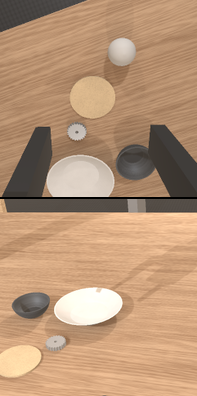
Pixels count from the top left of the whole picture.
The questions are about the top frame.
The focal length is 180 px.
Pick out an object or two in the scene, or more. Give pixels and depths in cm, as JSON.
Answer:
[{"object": "bowl", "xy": [134, 163], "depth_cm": 46.0}, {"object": "gear", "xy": [74, 129], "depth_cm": 40.9}, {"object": "plate", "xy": [80, 180], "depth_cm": 47.4}, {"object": "coaster", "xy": [92, 96], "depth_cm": 38.5}, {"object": "ball", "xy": [122, 51], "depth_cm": 30.5}]

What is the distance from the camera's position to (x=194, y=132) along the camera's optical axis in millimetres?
441

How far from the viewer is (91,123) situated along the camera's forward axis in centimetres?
41.6

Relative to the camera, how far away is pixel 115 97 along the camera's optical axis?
1.292 feet

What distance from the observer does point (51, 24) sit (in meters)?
0.326

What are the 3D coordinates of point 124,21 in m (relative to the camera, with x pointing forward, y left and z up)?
(0.333, -0.049, 0.144)

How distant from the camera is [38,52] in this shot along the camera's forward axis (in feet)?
1.133

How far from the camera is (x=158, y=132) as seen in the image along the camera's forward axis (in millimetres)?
118

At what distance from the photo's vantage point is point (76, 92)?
0.380 metres

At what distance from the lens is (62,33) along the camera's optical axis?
0.333 meters
